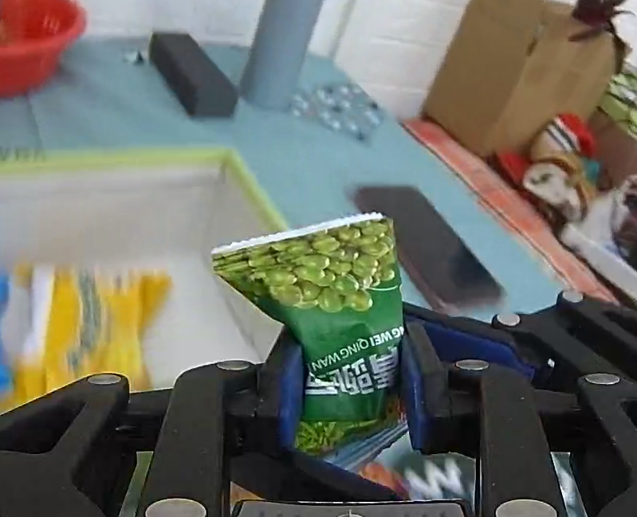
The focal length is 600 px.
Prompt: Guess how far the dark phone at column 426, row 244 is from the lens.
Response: About 505 mm.

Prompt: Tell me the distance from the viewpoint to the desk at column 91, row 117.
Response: About 505 mm.

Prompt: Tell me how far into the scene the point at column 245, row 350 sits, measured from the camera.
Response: About 364 mm.

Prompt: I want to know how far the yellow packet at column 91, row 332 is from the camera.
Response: About 293 mm.

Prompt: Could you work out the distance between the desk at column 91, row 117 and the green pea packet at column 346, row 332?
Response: About 451 mm.

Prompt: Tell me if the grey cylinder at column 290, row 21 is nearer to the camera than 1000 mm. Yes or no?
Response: Yes.

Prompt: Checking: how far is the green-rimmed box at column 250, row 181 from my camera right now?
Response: About 348 mm.

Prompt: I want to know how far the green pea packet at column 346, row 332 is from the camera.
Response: About 134 mm.

